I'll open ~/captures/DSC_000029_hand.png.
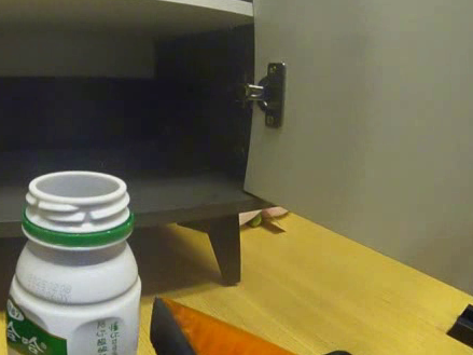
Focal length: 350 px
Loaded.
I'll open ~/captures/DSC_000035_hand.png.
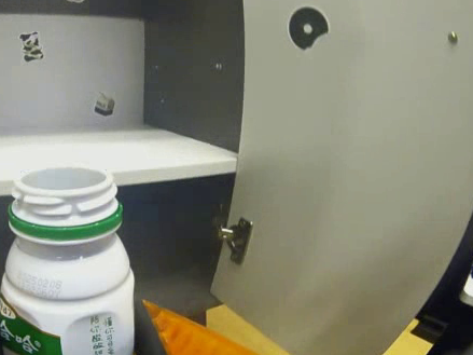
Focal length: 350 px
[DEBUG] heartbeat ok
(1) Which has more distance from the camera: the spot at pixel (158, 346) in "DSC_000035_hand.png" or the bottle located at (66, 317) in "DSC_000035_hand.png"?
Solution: The spot at pixel (158, 346) in "DSC_000035_hand.png"
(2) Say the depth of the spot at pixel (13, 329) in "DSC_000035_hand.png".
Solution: About 92 millimeters
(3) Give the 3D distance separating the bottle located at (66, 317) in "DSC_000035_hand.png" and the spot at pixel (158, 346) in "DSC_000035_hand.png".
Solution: About 38 millimeters
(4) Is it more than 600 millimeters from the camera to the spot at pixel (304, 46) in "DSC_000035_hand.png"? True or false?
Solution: False
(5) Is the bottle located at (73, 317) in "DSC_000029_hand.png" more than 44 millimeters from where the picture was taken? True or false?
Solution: True
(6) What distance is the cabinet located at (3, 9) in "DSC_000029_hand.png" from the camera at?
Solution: About 223 millimeters
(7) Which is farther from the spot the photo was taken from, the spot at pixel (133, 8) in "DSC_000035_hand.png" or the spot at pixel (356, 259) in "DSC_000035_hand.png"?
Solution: The spot at pixel (133, 8) in "DSC_000035_hand.png"
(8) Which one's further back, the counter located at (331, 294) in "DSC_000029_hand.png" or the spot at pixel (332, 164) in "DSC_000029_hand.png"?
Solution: The counter located at (331, 294) in "DSC_000029_hand.png"
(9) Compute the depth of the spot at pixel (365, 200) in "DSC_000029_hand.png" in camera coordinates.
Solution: About 243 millimeters
